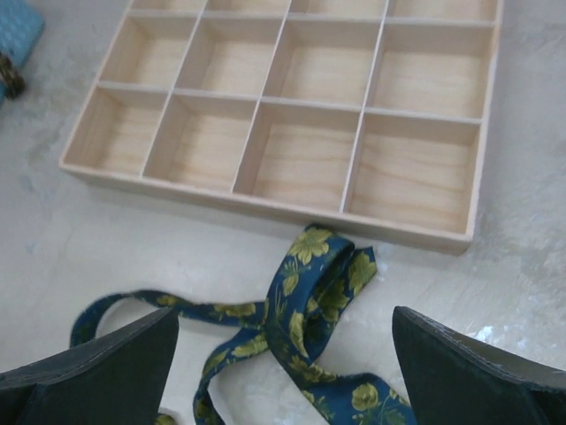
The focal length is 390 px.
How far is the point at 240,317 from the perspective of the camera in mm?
372

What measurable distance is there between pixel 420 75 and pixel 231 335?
345mm

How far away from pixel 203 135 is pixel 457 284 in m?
0.324

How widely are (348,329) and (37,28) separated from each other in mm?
638

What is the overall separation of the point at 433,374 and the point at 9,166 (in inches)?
24.01

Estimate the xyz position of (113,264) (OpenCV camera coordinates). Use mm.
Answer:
(-196, 60, 444)

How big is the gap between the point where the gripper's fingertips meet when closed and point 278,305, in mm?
187

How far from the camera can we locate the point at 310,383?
0.339 meters

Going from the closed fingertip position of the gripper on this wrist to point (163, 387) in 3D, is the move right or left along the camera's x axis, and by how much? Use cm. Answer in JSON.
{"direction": "left", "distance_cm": 4.0}

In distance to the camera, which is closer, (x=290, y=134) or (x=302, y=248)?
(x=302, y=248)

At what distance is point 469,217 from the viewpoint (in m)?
0.322

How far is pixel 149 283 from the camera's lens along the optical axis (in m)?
0.426

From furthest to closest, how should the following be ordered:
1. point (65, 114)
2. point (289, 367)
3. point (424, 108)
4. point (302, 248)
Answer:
point (65, 114), point (424, 108), point (302, 248), point (289, 367)

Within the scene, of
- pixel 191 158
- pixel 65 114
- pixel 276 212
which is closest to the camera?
pixel 276 212

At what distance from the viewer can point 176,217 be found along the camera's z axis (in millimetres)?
444

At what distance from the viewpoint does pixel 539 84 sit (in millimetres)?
392

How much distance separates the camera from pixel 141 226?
17.77 inches

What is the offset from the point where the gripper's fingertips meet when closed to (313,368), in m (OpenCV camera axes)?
(0.025, 0.086, 0.157)

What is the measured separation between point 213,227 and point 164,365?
302mm

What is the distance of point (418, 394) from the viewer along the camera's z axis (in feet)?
0.379

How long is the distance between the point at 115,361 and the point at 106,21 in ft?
2.048

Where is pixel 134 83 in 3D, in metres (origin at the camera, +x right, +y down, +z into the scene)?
(-0.199, -0.173, 0.518)

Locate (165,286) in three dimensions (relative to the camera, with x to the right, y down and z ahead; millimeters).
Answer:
(-128, 81, 420)

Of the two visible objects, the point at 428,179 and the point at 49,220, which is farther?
the point at 49,220

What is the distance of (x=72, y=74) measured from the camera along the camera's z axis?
55.9 cm

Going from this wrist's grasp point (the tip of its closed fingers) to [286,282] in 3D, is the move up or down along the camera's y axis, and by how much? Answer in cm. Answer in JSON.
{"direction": "down", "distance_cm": 2.4}

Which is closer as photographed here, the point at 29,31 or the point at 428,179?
the point at 428,179
